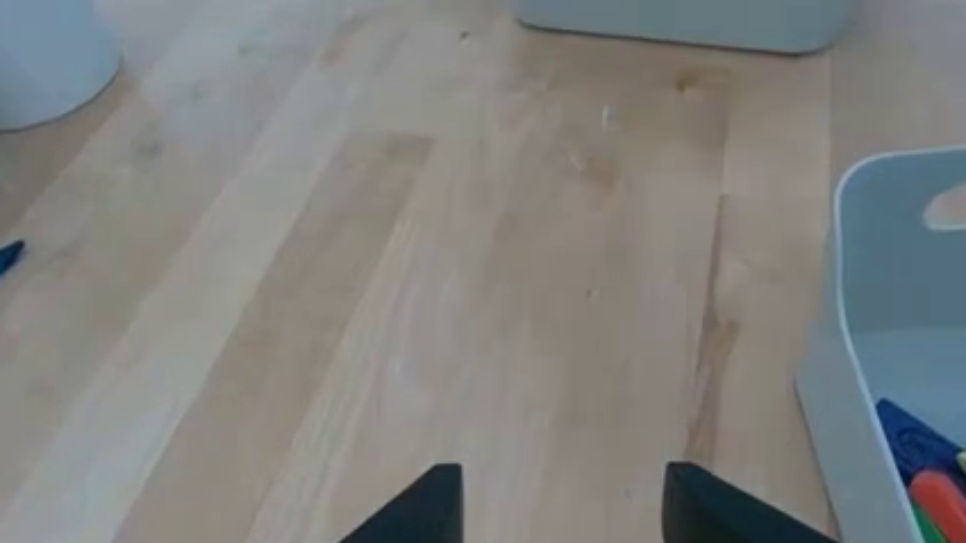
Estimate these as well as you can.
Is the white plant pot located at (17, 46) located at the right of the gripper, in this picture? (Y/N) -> N
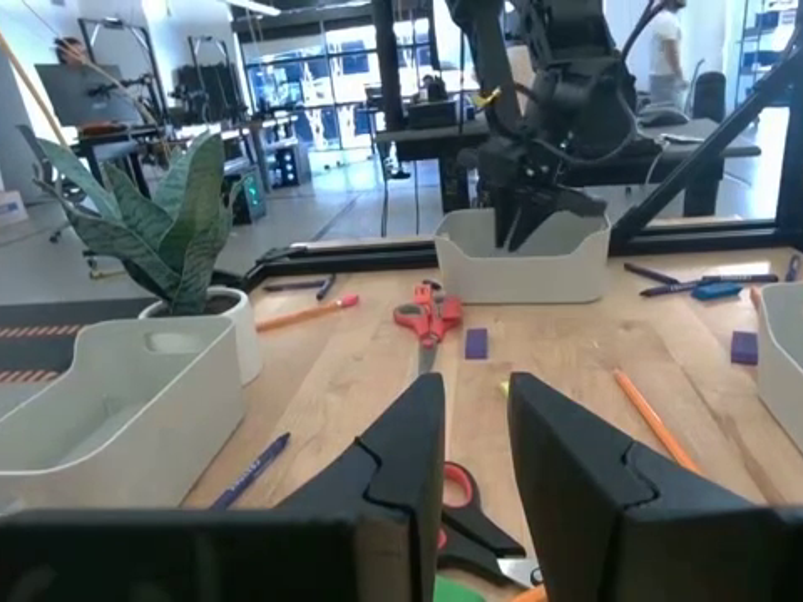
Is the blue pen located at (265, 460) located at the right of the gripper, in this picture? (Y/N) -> N
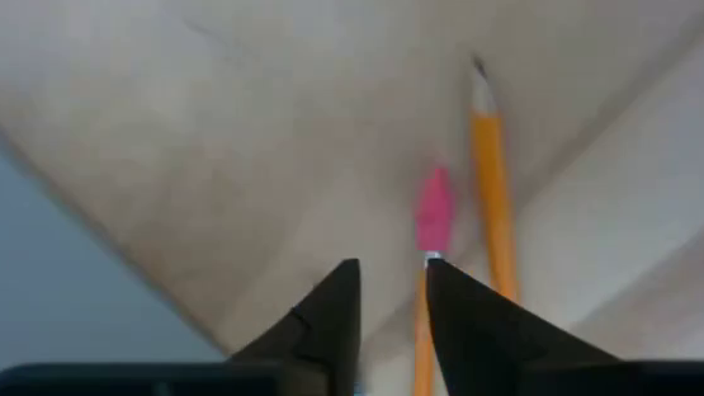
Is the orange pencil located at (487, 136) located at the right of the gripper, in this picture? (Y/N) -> Y
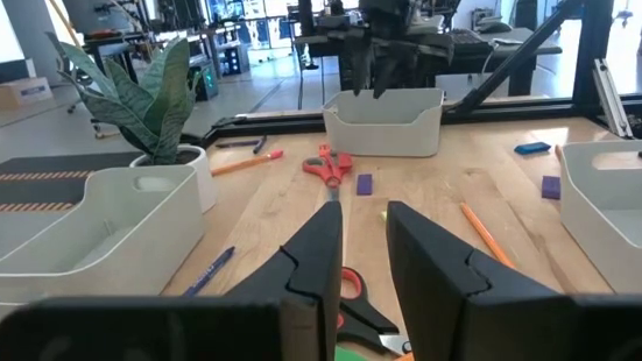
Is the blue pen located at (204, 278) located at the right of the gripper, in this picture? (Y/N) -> N
